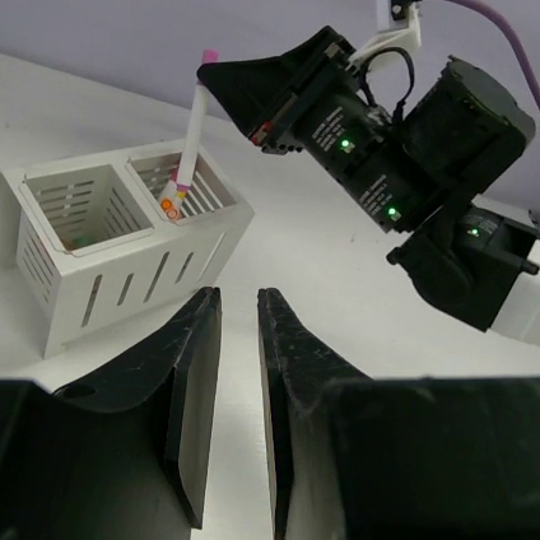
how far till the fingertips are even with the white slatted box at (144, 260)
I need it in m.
0.162 m
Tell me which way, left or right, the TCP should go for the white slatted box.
Left
